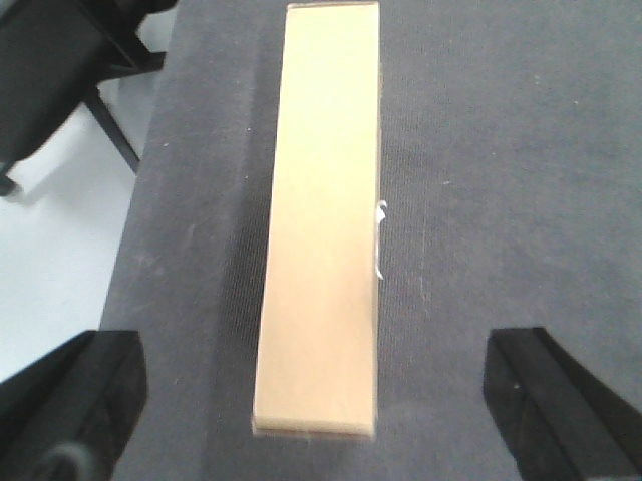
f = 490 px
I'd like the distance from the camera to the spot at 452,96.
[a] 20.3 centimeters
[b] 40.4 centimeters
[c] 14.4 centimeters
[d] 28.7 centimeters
[b]
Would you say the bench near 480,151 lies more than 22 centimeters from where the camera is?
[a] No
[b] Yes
[b]
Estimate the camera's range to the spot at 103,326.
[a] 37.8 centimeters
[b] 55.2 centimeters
[a]
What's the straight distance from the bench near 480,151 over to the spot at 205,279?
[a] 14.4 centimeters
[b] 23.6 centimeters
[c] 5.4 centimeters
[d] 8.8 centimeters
[b]
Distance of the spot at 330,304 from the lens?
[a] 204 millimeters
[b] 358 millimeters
[a]
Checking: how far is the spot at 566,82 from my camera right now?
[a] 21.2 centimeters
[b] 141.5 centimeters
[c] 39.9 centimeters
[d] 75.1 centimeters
[c]
